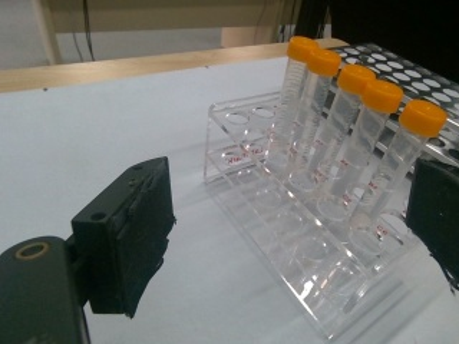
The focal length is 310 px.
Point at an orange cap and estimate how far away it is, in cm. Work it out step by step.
Location: (423, 115)
Opposite edges: (405, 107), (439, 128)
Size in the image = sqrt((439 - 405)**2 + (128 - 107)**2) = 40 px
Actual size ~ 1.9 cm
Distance = focal length * actual size / size in the image = 310 * 1.9 / 40 = 14.7 cm
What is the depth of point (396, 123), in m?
0.31
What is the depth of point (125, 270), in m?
0.07
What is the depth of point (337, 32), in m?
1.53
